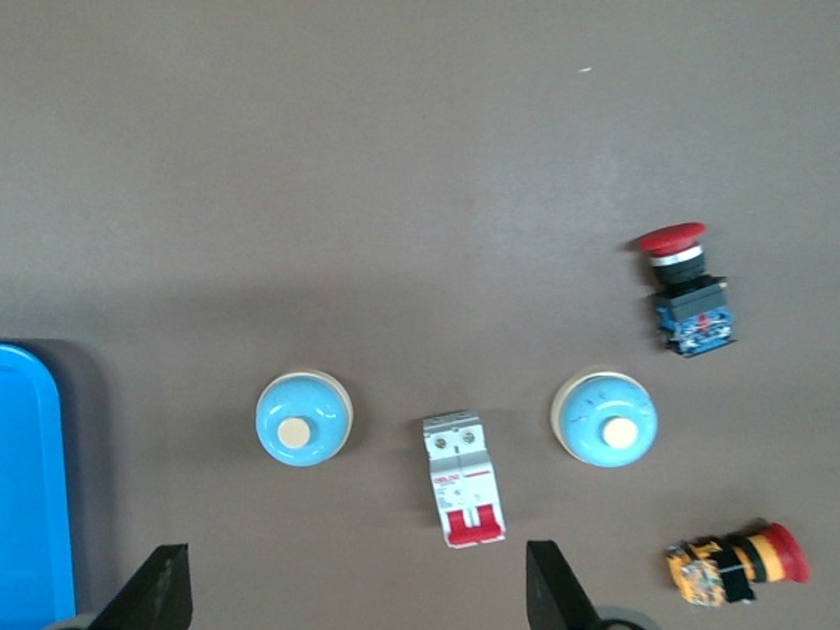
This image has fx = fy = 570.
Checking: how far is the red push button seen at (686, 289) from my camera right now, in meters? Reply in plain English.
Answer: The camera is separated from the red push button seen at (686, 289) by 0.350 meters.
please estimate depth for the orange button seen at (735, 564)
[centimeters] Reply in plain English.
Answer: The range from the camera to the orange button seen at (735, 564) is 37.1 centimeters.
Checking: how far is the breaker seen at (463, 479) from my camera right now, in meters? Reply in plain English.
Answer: The breaker seen at (463, 479) sits 0.330 meters from the camera.
